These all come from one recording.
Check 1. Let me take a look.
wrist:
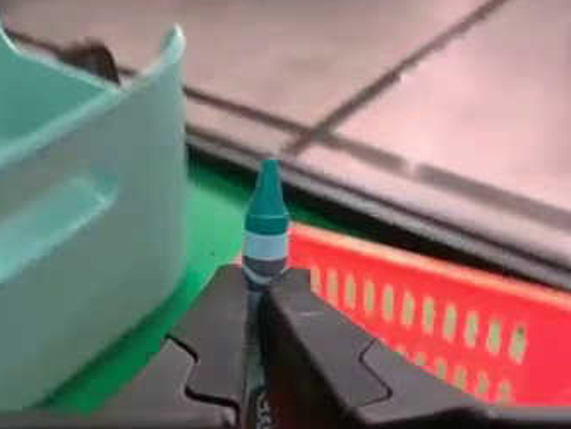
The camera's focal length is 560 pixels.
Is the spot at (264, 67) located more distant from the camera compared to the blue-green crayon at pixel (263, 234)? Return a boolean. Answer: true
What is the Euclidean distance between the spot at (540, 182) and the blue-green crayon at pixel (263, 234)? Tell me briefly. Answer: Roughly 1740 mm in a straight line.
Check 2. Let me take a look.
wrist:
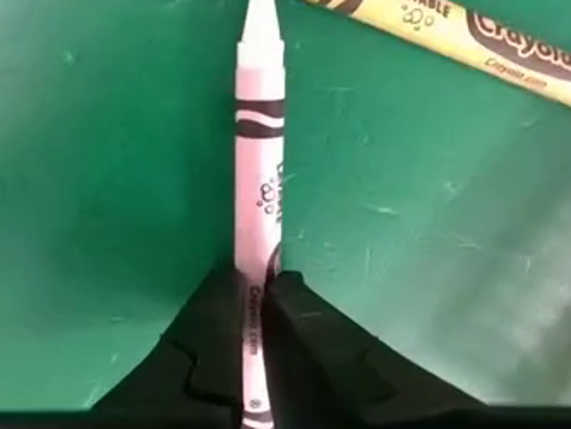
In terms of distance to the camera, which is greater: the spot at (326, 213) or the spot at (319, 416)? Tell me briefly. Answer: Looks like the spot at (326, 213).
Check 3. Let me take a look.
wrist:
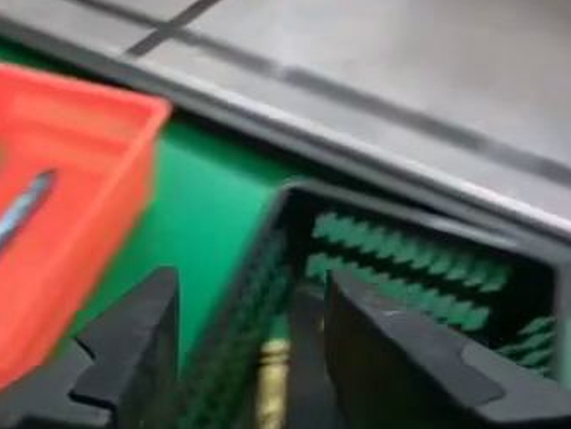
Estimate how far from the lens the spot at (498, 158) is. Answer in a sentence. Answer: I'd say 1614 mm.
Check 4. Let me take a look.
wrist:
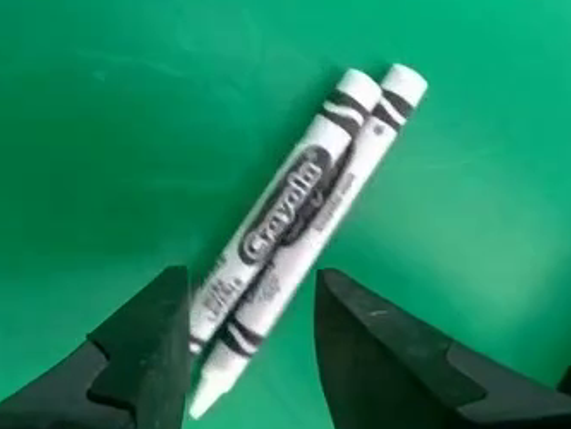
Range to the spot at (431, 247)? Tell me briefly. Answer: Roughly 152 mm from the viewpoint.
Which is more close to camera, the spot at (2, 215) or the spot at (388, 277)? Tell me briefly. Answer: The spot at (2, 215), it seems.
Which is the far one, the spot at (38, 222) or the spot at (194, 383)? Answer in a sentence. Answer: The spot at (194, 383) sits farther back.
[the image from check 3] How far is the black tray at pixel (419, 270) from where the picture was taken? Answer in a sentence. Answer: That's 239 mm.
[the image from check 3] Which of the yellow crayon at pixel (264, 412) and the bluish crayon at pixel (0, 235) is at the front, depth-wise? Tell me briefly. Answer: Looks like the yellow crayon.
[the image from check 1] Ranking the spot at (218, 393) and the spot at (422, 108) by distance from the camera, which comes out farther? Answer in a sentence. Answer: The spot at (422, 108) is more distant.
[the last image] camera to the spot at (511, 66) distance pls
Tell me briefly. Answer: Roughly 144 mm from the viewpoint.
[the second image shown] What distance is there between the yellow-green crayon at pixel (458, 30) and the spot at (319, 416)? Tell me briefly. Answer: Close to 58 mm.
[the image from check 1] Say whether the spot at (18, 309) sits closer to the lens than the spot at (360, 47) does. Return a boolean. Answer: true
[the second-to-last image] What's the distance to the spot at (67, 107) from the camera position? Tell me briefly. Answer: Looks like 277 mm.
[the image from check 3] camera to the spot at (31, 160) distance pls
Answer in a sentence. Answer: The camera is 304 mm from the spot at (31, 160).
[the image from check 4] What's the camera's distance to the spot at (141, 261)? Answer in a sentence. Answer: It's about 120 mm away.
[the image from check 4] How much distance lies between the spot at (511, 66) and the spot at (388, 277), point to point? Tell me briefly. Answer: 60 mm or so.
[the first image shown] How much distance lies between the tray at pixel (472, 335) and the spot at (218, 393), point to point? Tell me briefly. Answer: 156 mm or so.
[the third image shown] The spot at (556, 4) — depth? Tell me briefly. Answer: 2169 mm or so.
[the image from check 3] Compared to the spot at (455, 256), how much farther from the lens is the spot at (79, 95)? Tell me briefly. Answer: Close to 40 mm.
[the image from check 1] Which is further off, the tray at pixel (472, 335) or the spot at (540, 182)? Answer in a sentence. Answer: The spot at (540, 182) is further away.
